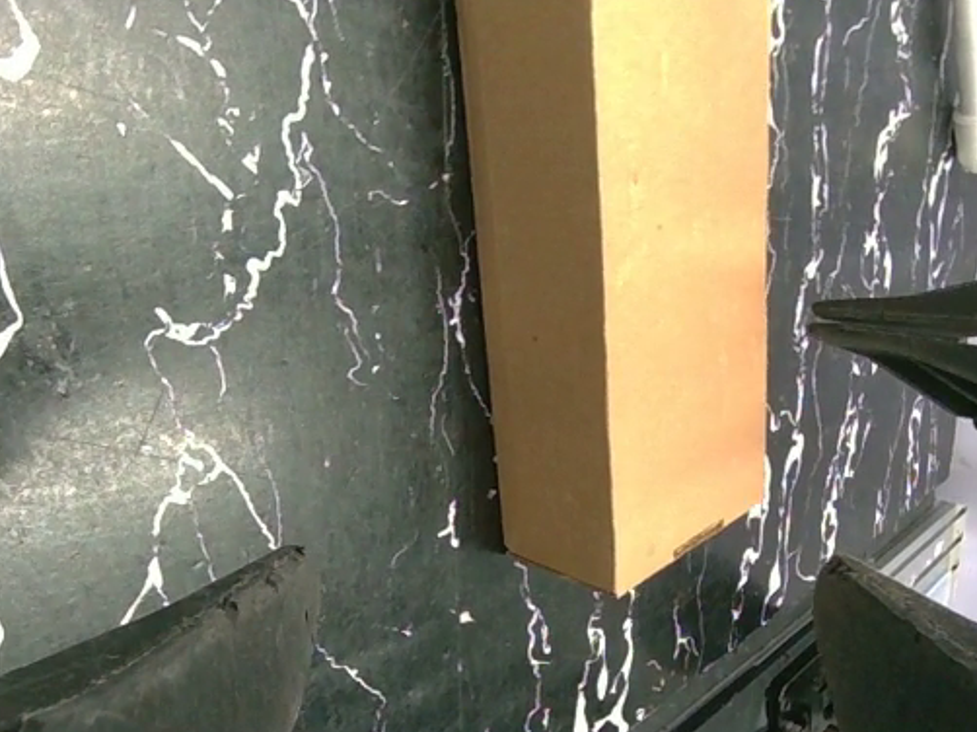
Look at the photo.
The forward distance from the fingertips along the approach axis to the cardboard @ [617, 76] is 13.0 cm.
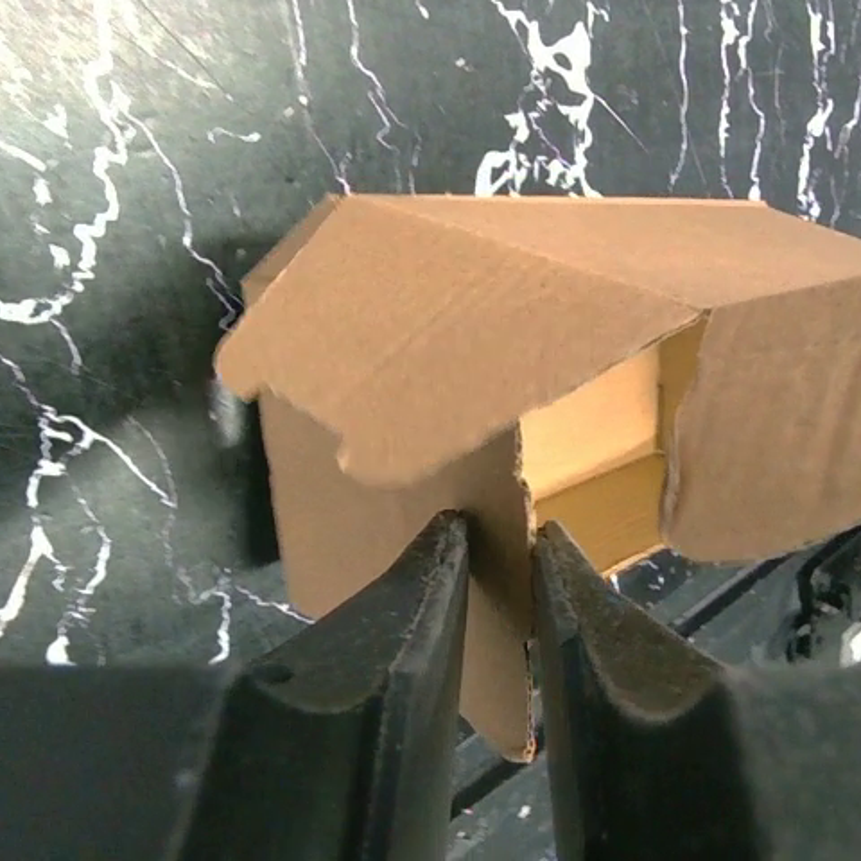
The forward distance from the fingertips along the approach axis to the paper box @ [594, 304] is 1.5 cm.
